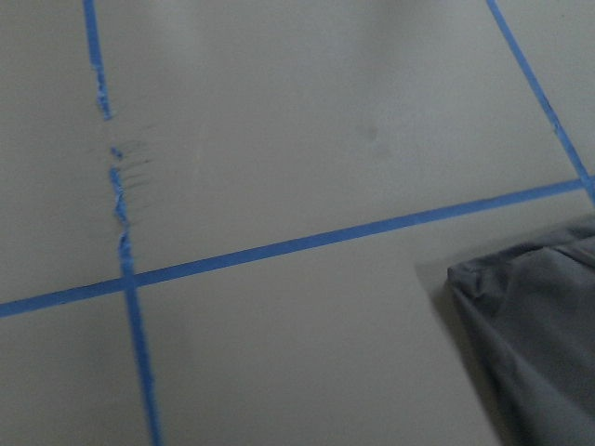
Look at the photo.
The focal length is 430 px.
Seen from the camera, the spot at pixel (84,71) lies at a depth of 38.4 centimeters.
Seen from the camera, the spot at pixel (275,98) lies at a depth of 39.0 centimeters.
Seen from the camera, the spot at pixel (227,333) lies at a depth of 31.8 centimeters.
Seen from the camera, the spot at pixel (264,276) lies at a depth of 33.4 centimeters.
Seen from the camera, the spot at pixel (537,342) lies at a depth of 33.1 centimeters.
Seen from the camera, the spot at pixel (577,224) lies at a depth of 36.8 centimeters.
